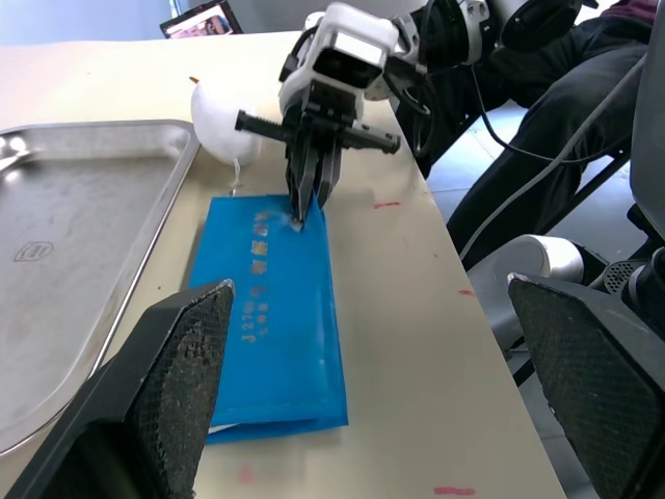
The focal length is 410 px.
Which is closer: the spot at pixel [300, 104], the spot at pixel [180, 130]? The spot at pixel [300, 104]
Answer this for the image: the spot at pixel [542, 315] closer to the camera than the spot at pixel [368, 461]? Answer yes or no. Yes
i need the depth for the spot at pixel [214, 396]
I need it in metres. About 0.087 meters
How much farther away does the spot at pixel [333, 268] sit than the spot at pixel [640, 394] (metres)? About 0.198 meters
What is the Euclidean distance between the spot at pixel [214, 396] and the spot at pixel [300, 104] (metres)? About 0.230 meters
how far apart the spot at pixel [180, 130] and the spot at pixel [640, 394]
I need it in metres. About 0.379 meters
